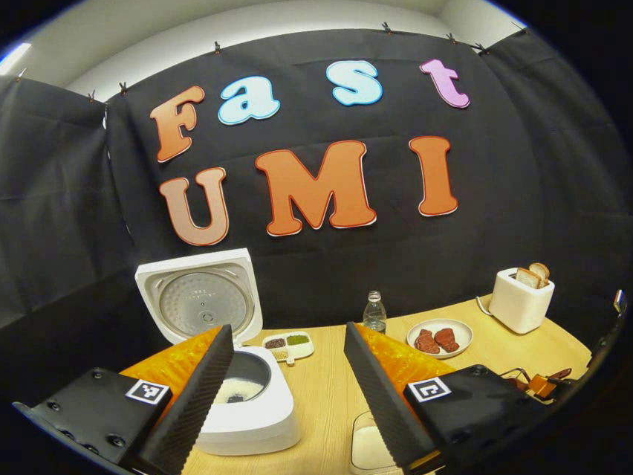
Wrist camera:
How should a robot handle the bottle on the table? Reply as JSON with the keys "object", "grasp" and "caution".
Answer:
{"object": "clear bottle", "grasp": "close the jaws gently around the sides of its body and keep it upright", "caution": "avoid squeezing hard or knocking it into the nearby plate"}
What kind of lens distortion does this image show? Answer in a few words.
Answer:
Strong fisheye distortion with dark corners.
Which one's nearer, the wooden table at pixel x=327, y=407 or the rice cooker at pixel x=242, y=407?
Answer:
I'd say the rice cooker.
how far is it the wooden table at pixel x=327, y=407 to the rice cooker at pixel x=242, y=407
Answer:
About 23.8 centimetres.
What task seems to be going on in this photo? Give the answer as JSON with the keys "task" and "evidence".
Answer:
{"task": "a gripper working at a table set with food and kitchen items, possibly preparing or serving food; the exact step is unclear", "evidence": ["open gripper jaws over the table", "white appliance with its lid open", "plate of reddish-brown food", "bread in a toaster"]}
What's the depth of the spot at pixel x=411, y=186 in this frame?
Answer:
The camera is 69.4 centimetres from the spot at pixel x=411, y=186.
